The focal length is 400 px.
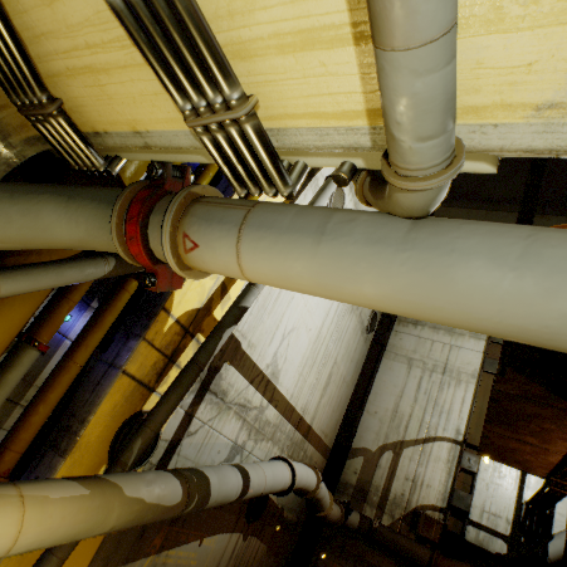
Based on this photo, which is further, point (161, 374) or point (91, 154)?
point (161, 374)

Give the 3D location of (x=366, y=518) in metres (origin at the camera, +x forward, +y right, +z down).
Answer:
(10.89, 2.16, 6.25)

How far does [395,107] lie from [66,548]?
5080mm

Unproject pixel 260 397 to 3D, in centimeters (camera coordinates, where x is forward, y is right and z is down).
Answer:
(805, -48, 229)

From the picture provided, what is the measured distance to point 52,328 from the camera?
13.0ft

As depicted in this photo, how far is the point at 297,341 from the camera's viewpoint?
904 centimetres

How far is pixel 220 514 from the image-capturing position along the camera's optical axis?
24.7 feet

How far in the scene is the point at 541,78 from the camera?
1.43m

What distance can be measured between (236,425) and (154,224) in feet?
18.8

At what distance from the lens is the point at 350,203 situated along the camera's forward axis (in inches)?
401

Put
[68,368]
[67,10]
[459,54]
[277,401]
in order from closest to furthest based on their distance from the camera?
[459,54] < [67,10] < [68,368] < [277,401]

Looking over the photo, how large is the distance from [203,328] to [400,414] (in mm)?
9026

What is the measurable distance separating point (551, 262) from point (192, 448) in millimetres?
6045

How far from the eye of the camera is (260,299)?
24.1 feet

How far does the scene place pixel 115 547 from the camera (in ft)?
17.3

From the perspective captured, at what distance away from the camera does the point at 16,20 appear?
2194mm

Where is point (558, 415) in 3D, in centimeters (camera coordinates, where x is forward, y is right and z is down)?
(584, 378, 183)

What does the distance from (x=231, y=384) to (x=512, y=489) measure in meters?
8.72

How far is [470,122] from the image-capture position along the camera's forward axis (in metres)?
1.65

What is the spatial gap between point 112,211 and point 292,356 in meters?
6.74

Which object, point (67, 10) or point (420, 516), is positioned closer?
point (67, 10)

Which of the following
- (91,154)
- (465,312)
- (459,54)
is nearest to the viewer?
(459,54)

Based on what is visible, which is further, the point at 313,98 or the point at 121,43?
the point at 121,43
